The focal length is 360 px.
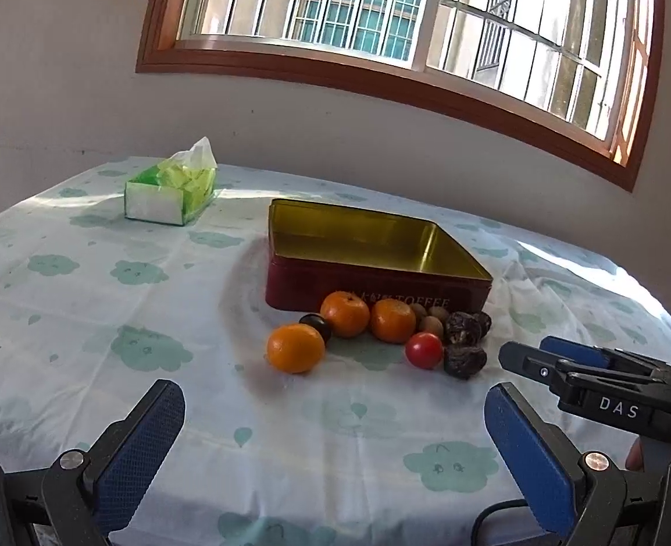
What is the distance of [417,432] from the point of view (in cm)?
22.3

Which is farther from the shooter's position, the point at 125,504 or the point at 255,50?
the point at 255,50

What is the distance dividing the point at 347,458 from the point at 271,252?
189mm

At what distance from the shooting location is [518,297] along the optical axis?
1.482 feet

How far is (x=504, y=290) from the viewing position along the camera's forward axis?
1.477 ft

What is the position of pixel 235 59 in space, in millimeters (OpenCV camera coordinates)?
(-252, -539, 763)

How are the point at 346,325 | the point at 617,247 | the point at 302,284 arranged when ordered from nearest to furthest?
1. the point at 346,325
2. the point at 302,284
3. the point at 617,247

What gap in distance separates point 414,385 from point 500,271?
0.338 metres

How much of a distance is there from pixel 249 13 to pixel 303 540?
123.6 cm

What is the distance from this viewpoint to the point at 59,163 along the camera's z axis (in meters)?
0.882

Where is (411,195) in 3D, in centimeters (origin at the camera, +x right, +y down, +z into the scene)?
(20.0, -20.4, 90.9)

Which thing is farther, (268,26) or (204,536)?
(268,26)

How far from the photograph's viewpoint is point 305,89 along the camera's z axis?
805mm

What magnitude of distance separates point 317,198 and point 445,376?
0.461 metres

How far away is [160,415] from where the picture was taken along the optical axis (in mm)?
86

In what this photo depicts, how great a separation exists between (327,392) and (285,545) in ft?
0.384

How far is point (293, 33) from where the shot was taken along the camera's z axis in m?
0.919

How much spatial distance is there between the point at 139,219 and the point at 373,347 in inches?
13.85

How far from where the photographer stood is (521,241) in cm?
72.6

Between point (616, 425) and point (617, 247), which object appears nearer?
point (616, 425)

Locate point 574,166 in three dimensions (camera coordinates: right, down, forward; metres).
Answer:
(0.696, -0.312, 0.840)

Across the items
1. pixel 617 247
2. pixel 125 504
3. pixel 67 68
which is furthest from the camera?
pixel 617 247

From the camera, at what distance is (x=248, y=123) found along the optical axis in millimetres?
844
